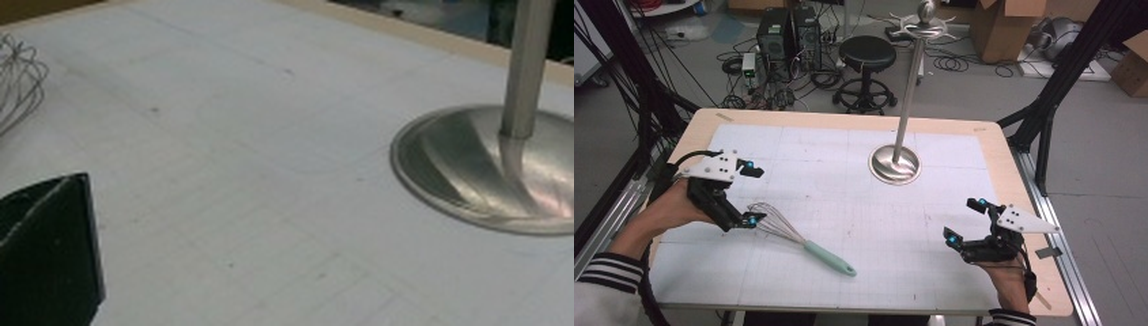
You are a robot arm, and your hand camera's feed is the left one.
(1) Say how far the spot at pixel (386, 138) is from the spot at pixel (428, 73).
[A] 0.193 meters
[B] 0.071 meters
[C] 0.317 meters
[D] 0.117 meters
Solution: [D]
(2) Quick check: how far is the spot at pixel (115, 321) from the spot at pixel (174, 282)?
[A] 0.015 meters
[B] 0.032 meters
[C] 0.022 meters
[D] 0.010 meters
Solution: [B]
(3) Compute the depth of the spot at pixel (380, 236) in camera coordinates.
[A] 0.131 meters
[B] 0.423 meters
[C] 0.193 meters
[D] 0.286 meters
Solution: [D]
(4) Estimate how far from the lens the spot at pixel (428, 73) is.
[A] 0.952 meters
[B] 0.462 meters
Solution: [B]
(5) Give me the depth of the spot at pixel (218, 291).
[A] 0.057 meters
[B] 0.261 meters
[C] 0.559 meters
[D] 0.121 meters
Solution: [B]
